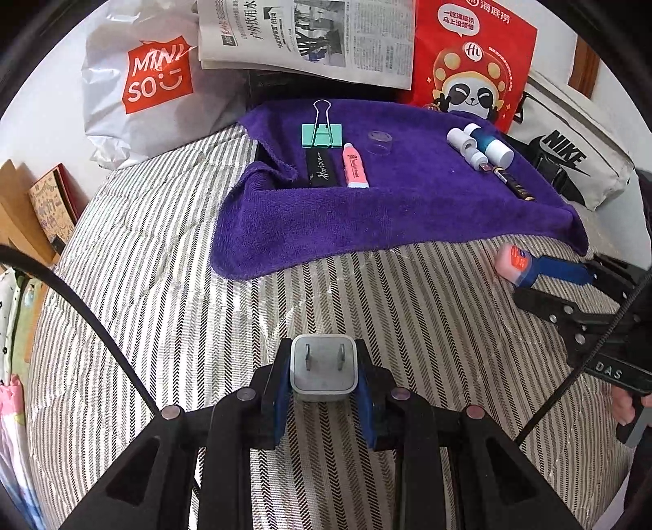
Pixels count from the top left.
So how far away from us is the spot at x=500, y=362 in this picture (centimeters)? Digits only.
12.1
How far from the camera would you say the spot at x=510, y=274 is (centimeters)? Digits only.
14.5
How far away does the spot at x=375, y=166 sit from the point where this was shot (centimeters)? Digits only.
21.4
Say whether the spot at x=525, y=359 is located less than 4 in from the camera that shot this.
No
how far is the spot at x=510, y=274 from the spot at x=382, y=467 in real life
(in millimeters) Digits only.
154
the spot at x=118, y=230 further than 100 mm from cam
Yes
